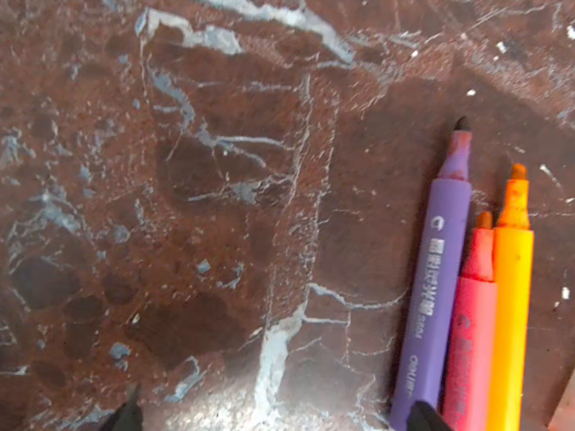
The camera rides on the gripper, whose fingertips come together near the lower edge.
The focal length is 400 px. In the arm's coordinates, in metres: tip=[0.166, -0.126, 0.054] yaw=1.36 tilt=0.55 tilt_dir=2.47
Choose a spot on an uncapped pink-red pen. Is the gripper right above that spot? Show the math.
Uncapped pink-red pen: at (471, 337)
Spot straight below the gripper: (233, 353)
Gap right in the image ≈ 0.093 m
Gap up in the image ≈ 0.001 m
Image right, in the arm's axes = (cos(yaw), sin(yaw)) = (cos(1.36), sin(1.36)) = (0.209, 0.978)
Image up, in the arm's axes = (-sin(yaw), cos(yaw)) = (-0.978, 0.209)
Move = gap right × image right + gap up × image up = 0.093 × (0.209, 0.978) + 0.001 × (-0.978, 0.209) = (0.018, 0.091) m
Goal = tip + move = (0.166, -0.126) + (0.018, 0.091) = (0.184, -0.035) m
Length of the move = √(0.018² + 0.091²) = 0.093 m
Lined up (within 0.02 m)? 0.093 ≥ 0.02, so no
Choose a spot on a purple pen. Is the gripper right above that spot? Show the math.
Purple pen: at (435, 288)
Spot straight below the gripper: (233, 353)
Gap right in the image ≈ 0.075 m
Gap up in the image ≈ 0.020 m
Image right, in the arm's axes = (cos(yaw), sin(yaw)) = (cos(1.36), sin(1.36)) = (0.209, 0.978)
Image up, in the arm's axes = (-sin(yaw), cos(yaw)) = (-0.978, 0.209)
Move = gap right × image right + gap up × image up = 0.075 × (0.209, 0.978) + 0.020 × (-0.978, 0.209) = (-0.004, 0.078) m
Goal = tip + move = (0.166, -0.126) + (-0.004, 0.078) = (0.162, -0.048) m
Length of the move = √((-0.004)² + 0.078²) = 0.078 m
Lined up (within 0.02 m)? 0.078 ≥ 0.02, so no
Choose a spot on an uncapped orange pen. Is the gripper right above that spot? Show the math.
Uncapped orange pen: at (511, 325)
Spot straight below the gripper: (233, 353)
Gap right in the image ≈ 0.110 m
Gap up in the image ≈ 0.005 m
Image right, in the arm's axes = (cos(yaw), sin(yaw)) = (cos(1.36), sin(1.36)) = (0.209, 0.978)
Image up, in the arm's axes = (-sin(yaw), cos(yaw)) = (-0.978, 0.209)
Move = gap right × image right + gap up × image up = 0.110 × (0.209, 0.978) + 0.005 × (-0.978, 0.209) = (0.018, 0.109) m
Goal = tip + move = (0.166, -0.126) + (0.018, 0.109) = (0.184, -0.017) m
Length of the move = √(0.018² + 0.109²) = 0.110 m
Lined up (within 0.02 m)? 0.110 ≥ 0.02, so no
